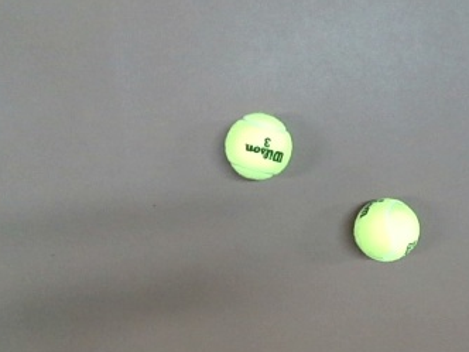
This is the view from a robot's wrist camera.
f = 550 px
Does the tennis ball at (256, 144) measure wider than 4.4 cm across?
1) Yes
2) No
1)
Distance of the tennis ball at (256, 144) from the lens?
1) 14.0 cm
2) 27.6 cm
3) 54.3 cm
3)
